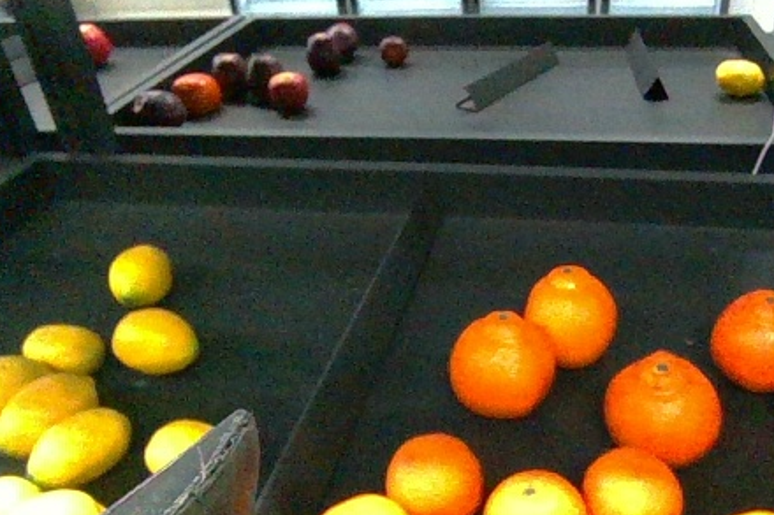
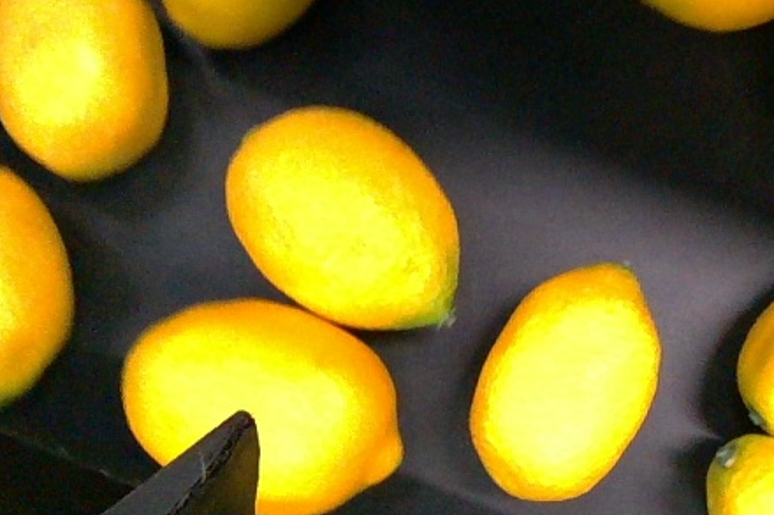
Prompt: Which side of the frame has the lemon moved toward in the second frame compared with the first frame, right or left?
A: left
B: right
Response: B: right

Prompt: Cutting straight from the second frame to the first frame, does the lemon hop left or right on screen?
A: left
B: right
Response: A: left

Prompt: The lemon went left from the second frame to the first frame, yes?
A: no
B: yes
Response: B: yes

